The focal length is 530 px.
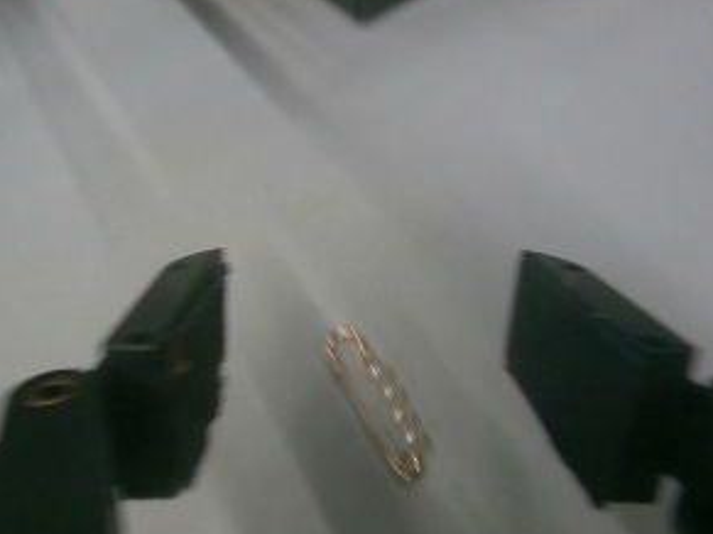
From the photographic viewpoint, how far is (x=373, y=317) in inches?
5.50

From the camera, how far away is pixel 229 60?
19.4 centimetres

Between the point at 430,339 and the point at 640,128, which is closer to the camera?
the point at 430,339

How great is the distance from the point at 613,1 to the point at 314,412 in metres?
0.178

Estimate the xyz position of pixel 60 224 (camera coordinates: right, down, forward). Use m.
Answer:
(-0.094, -0.014, 0.161)

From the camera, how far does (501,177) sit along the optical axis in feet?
0.524

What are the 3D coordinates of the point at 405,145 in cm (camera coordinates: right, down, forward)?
(1.5, -3.8, 16.8)

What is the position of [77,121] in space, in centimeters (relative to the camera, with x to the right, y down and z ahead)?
(-10.1, -5.3, 18.4)

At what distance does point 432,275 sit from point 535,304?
54 millimetres

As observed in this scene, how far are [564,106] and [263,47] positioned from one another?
108mm

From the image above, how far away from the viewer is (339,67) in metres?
0.188

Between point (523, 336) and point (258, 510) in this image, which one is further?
point (258, 510)

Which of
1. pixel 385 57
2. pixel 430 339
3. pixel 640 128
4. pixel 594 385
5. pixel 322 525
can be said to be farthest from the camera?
pixel 385 57

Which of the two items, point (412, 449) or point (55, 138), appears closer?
point (412, 449)

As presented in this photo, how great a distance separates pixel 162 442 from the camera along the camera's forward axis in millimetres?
66

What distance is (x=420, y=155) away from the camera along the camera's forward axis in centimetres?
16.5

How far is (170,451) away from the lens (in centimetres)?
6.7

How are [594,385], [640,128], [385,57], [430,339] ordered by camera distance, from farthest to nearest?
[385,57], [640,128], [430,339], [594,385]

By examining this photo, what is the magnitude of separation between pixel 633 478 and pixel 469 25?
0.548 ft

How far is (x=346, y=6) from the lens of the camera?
19.9 cm

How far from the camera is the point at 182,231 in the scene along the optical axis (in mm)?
157

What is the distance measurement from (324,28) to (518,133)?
0.085 meters

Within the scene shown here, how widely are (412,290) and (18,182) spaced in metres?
0.137
